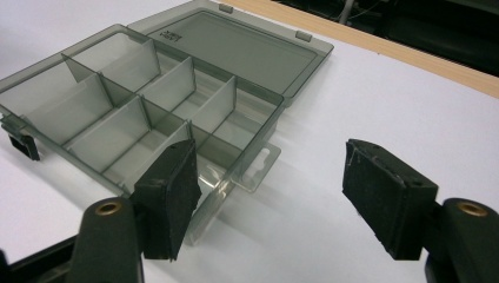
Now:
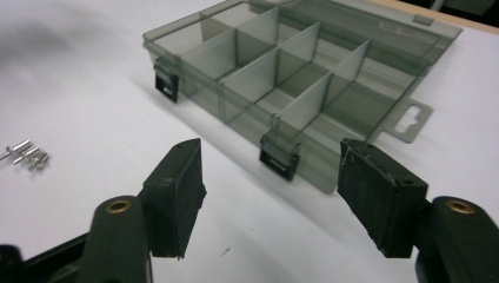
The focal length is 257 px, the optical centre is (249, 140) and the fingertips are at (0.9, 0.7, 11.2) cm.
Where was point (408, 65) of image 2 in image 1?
[272, 98]
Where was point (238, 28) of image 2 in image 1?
[102, 72]
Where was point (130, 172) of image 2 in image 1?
out of view
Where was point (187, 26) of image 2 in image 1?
[47, 70]
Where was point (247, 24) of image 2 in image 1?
[114, 64]
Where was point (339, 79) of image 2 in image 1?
[197, 128]
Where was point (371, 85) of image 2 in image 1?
[249, 114]
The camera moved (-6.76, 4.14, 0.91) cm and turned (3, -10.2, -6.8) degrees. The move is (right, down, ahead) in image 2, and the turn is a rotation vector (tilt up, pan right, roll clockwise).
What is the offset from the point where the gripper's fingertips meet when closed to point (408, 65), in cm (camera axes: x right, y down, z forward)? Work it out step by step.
Match in image 1: (272, 98)
Lens distortion: small
Without the rotation = (272, 98) rotated by (-3, 10.2, 6.8) degrees = (323, 116)
Shift in x = 323 − 408 = -85 px
Pixels from centre = 323 − 249 = 74 px
Depth = (focal length × move right − pixels from centre × move ahead) ÷ shift = (257 × (-6.76) − 74 × 0.91) ÷ (-85) = (-1737.32 − 67.34) ÷ (-85) = -1804.66 ÷ (-85) = 21.2 cm
Right of the camera ≈ 13.3 cm
Down from the camera ≈ -6.3 cm
From the fingertips = (right, down, depth) − fingertips = (13.3, -6.3, 21.2) − (0.9, 0.7, 11.2) = (12.4, -7.0, 10.0) cm
Is that point where the fingertips would close? no
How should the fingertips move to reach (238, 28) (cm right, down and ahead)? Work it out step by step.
Match in image 1: (102, 72)
Lens distortion: small
Without the rotation = (102, 72) rotated by (-3, 10.2, 6.8) degrees = (166, 78)
Shift in x = 166 − 238 = -72 px
Pixels from centre = 166 − 249 = -83 px
Depth = (focal length × move right − pixels from centre × move ahead) ÷ shift = (257 × (-6.76) − (-83) × 0.91) ÷ (-72) = (-1737.32 − (-75.53)) ÷ (-72) = -1661.79 ÷ (-72) = 23.1 cm
Right of the camera = (x − centre x) × depth ÷ focal length = (238 − 249) × 23.1 ÷ 257 = -1.0 cm
Down from the camera = (y − centre y) × depth ÷ focal length = (28 − 140) × 23.1 ÷ 257 = -10.1 cm
From the fingertips = (right, down, depth) − fingertips = (-1.0, -10.1, 23.1) − (0.9, 0.7, 11.2) = (-1.9, -10.8, 11.9) cm
Is that point where the fingertips would close? no
